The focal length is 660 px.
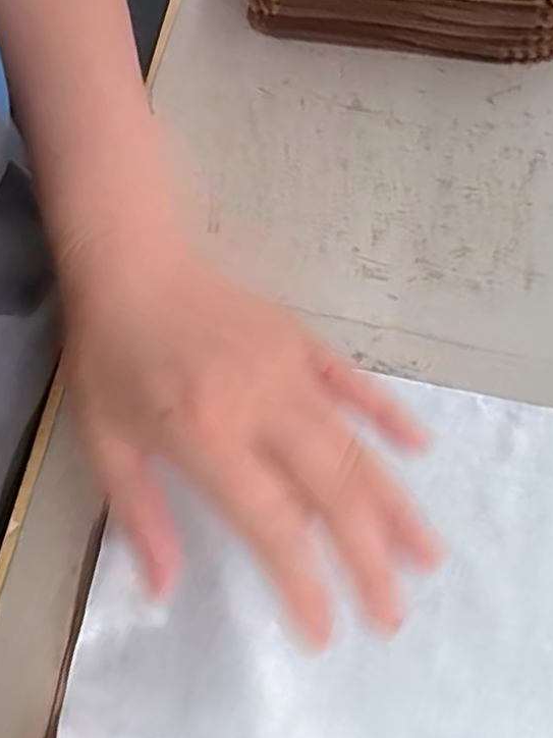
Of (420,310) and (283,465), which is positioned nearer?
(283,465)

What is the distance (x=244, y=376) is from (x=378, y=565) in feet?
0.24

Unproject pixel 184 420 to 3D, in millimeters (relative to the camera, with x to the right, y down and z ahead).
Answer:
(-30, 16, 207)

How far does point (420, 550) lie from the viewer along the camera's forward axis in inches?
8.97

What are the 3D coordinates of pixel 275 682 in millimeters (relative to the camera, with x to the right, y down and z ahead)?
(-3, 123, 268)

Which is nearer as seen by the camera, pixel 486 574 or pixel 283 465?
pixel 283 465

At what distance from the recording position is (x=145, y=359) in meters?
0.21

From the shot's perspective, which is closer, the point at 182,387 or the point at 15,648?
the point at 182,387

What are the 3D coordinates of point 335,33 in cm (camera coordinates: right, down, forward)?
(3.0, -18.8, 37.2)

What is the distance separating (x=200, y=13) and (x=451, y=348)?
235mm

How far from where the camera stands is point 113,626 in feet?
0.87

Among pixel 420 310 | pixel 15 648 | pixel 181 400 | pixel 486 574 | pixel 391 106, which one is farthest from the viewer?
pixel 391 106

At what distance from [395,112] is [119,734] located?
1.072 feet

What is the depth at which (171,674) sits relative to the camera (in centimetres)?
26.4

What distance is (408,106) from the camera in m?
0.37

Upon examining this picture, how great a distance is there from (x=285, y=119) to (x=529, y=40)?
136 mm

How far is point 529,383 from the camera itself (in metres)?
0.33

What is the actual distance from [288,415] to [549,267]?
0.632ft

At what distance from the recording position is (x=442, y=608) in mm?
289

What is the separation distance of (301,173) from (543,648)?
0.24 metres

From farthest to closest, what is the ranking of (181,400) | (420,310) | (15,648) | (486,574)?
(420,310), (486,574), (15,648), (181,400)

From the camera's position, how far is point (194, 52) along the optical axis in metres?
0.36

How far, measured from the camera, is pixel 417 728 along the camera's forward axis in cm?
27.4
